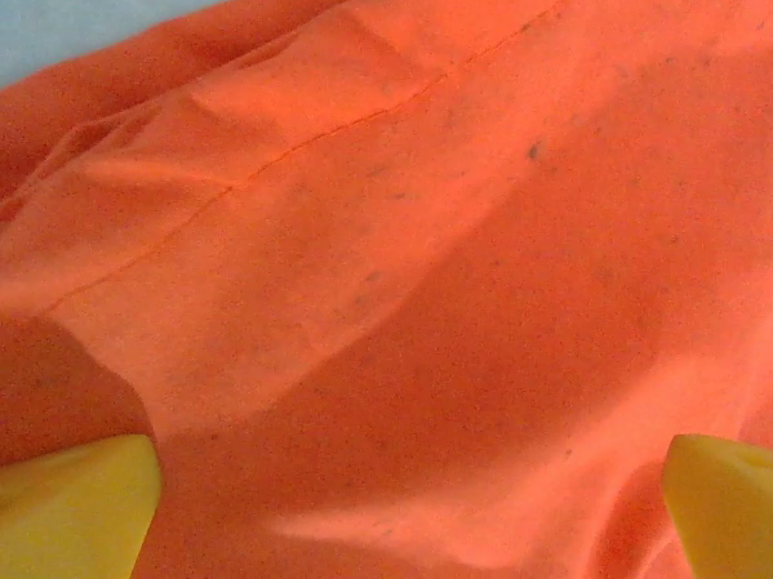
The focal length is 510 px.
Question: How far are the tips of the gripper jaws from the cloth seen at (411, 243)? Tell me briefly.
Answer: About 4.2 cm.

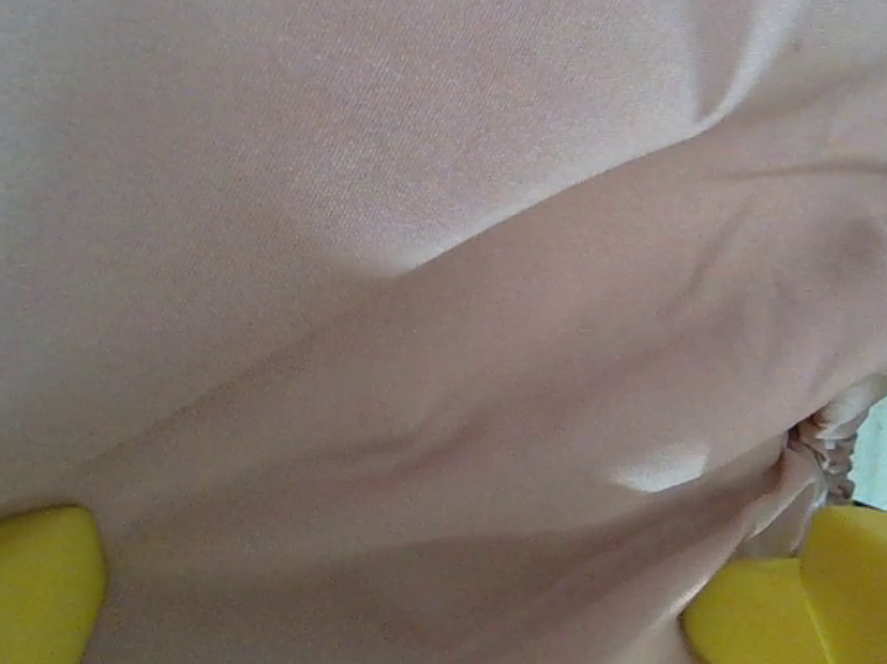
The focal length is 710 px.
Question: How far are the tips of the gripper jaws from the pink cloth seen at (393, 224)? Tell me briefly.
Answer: About 4.5 cm.

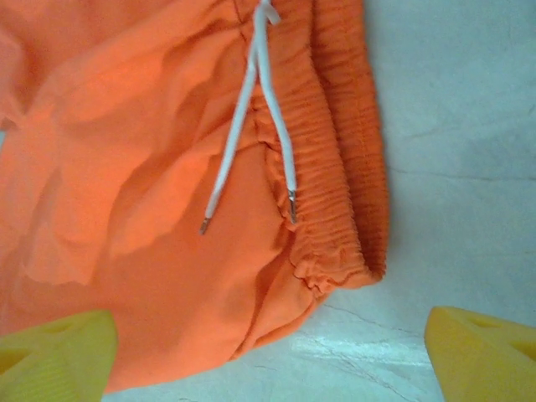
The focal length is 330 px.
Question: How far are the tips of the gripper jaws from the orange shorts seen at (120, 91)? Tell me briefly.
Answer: About 20.6 cm.

